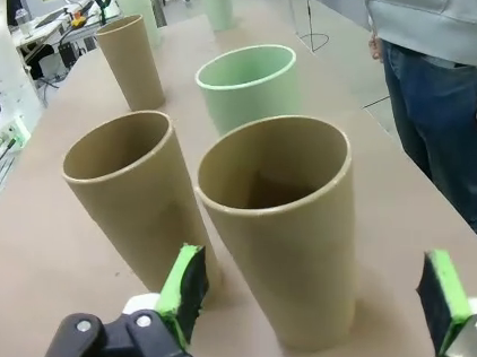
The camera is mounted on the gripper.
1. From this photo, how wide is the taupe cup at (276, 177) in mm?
about 74 mm
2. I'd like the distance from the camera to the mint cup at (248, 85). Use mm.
about 309 mm
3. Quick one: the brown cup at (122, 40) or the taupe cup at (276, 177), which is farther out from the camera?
the brown cup
